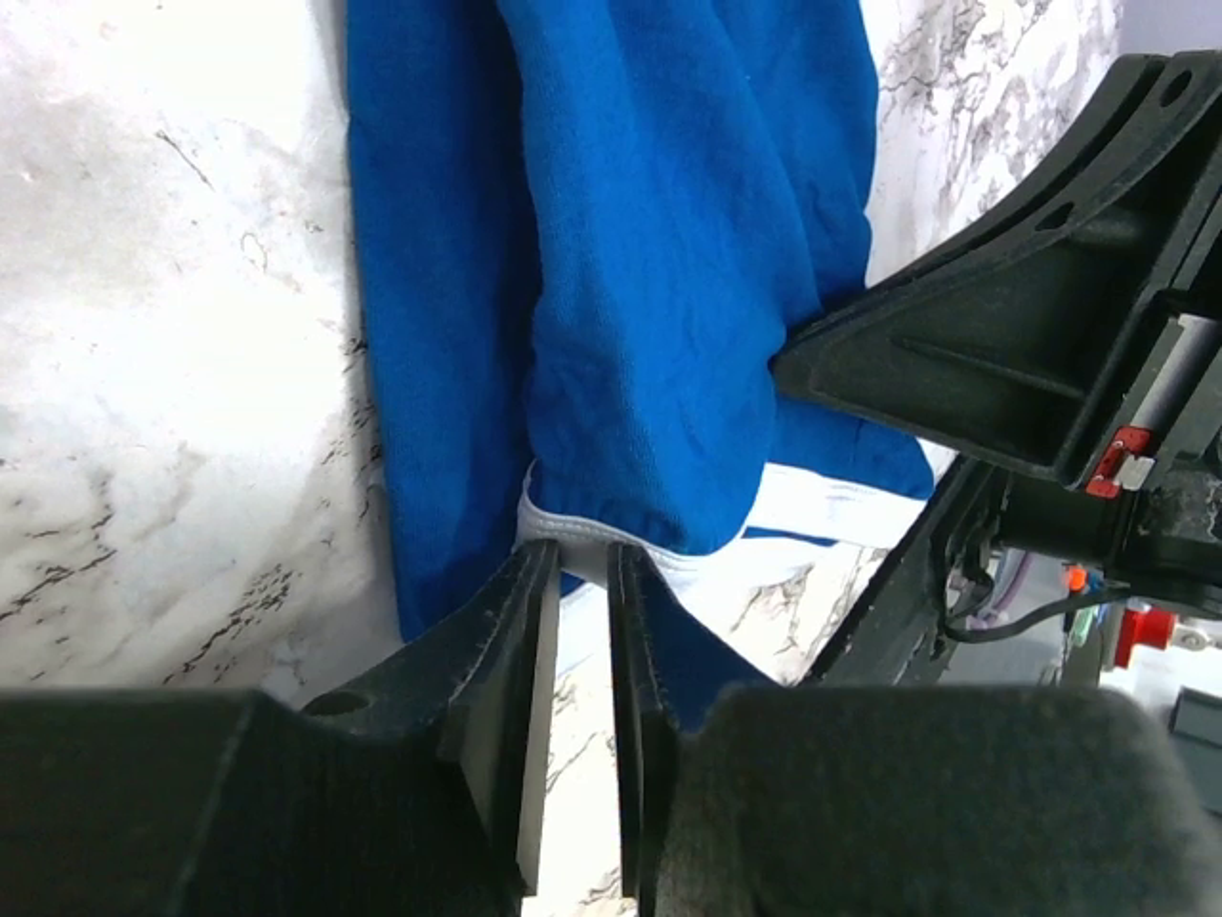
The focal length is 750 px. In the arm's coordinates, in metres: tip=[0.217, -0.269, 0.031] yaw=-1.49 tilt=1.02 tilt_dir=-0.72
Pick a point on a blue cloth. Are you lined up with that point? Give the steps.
Blue cloth: at (608, 191)
Going straight down, the gripper lands at: (583, 562)
Offset right in the image ≈ -0.003 m
Offset up in the image ≈ 0.070 m
Image right, in the arm's axes = (cos(yaw), sin(yaw)) = (cos(-1.49), sin(-1.49)) = (0.081, -0.997)
Image up, in the arm's axes = (-sin(yaw), cos(yaw)) = (0.997, 0.081)
Move = offset right * image right + offset up * image up = -0.003 * (0.081, -0.997) + 0.070 * (0.997, 0.081) = (0.070, 0.009) m
New position = tip + move = (0.217, -0.269) + (0.070, 0.009) = (0.287, -0.260) m
Distance to move = sqrt(0.070^2 + 0.009^2) = 0.071 m
Lined up (within 0.02 m)? 0.071 >= 0.02, so no
